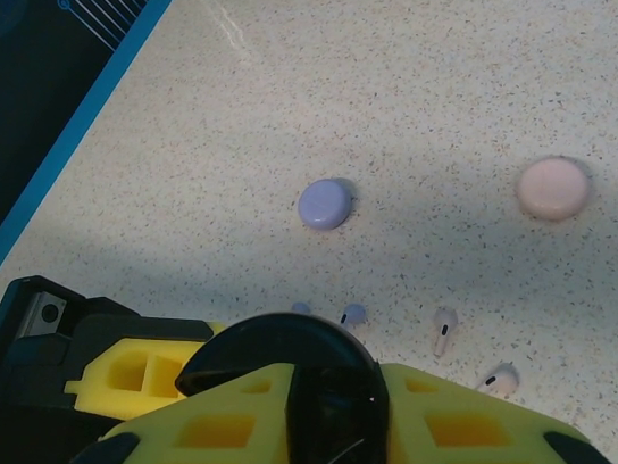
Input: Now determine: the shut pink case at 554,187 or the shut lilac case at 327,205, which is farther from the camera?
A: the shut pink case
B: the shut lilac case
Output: B
